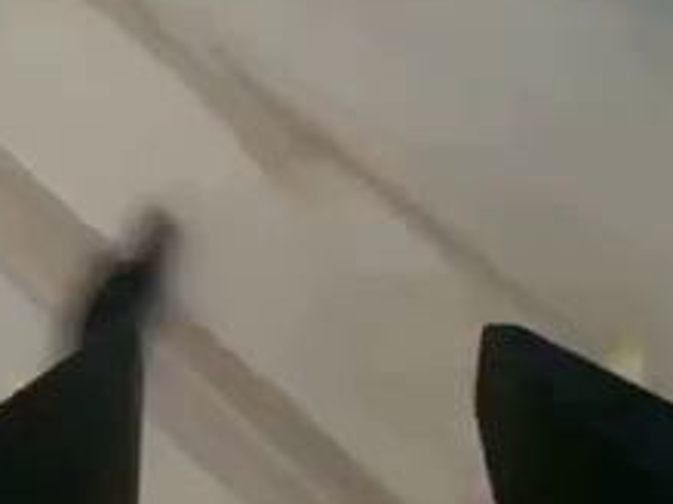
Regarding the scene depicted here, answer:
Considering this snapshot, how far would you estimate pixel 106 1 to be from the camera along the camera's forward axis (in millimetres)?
208

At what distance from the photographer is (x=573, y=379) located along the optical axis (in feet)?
0.30

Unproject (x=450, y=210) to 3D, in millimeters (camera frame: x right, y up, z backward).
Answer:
(22, 8, -199)

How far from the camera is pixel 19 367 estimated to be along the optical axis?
0.22m

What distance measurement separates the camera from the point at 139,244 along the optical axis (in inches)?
8.34

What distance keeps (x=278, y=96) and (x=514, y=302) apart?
0.06 m

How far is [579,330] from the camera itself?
0.20 m

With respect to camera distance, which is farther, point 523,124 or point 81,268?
point 81,268

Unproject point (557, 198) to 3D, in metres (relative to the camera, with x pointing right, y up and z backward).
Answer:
(0.041, 0.010, -0.195)

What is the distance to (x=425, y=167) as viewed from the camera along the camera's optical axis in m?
0.20

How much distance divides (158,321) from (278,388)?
0.03 m

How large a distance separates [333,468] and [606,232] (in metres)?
0.07

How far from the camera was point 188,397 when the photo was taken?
21.3 centimetres

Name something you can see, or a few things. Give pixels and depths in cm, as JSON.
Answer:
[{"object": "black pen", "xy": [121, 278], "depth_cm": 21.3}]

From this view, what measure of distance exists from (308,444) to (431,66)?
0.265 feet

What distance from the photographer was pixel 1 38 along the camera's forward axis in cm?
21.4
